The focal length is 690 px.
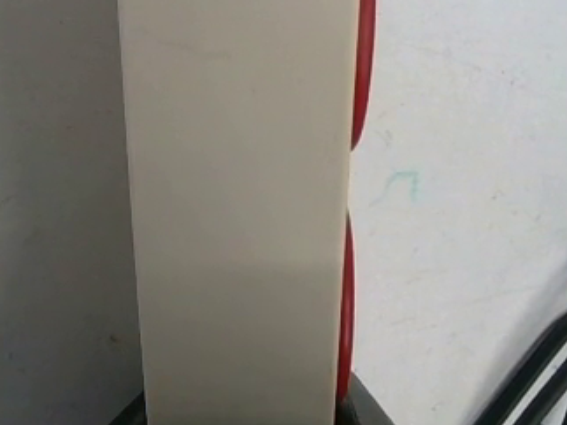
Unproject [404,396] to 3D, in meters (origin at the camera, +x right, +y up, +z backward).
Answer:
(0.037, -0.056, -0.206)

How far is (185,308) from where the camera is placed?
0.293 feet

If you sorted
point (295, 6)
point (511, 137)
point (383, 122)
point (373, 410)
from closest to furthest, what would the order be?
point (295, 6) < point (373, 410) < point (383, 122) < point (511, 137)

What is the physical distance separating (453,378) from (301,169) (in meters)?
0.16

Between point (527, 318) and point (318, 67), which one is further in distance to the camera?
point (527, 318)

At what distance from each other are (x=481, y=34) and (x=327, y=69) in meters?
0.12

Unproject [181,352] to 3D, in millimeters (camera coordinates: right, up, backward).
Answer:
(-14, -19, -92)

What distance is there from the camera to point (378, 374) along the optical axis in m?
0.19

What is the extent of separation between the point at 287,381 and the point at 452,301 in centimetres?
12.5

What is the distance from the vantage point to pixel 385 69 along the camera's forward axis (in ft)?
0.54

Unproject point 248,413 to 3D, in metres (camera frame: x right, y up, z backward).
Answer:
(-0.005, -0.029, -0.096)

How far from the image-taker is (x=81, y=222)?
125 mm

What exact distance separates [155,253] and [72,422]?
6.5cm

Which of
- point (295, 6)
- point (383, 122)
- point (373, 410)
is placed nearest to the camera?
point (295, 6)

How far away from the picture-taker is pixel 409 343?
0.20m

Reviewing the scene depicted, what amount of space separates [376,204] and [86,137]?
0.258 feet

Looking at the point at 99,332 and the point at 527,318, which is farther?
the point at 527,318

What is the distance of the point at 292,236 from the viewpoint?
0.09 meters

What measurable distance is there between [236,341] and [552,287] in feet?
0.62

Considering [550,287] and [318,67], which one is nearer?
[318,67]

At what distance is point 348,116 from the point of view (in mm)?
84

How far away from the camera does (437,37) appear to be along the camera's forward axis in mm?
172

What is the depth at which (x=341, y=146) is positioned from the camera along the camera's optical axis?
0.08m
